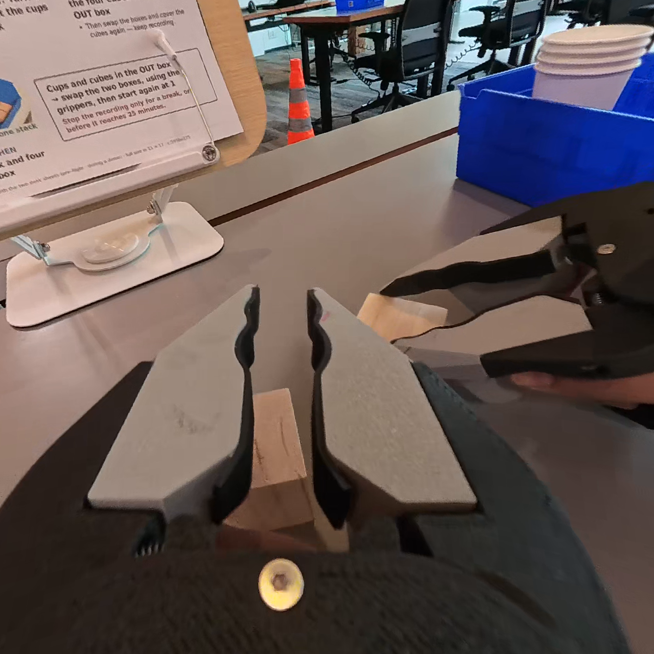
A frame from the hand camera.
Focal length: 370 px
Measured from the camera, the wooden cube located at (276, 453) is 172mm away.
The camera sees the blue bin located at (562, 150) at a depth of 371mm.
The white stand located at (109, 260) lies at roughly 377mm from the camera.
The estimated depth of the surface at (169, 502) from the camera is 61mm.
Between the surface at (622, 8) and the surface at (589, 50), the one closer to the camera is the surface at (589, 50).
